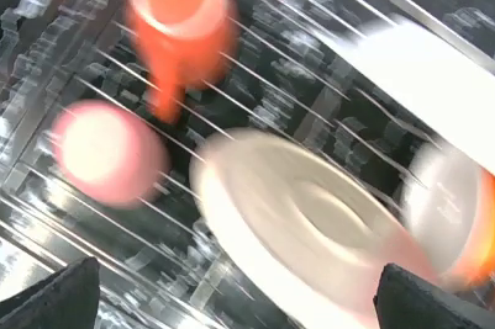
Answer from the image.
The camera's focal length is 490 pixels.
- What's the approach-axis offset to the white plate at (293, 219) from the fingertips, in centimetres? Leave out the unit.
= 11.6
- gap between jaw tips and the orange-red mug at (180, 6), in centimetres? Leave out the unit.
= 24.2
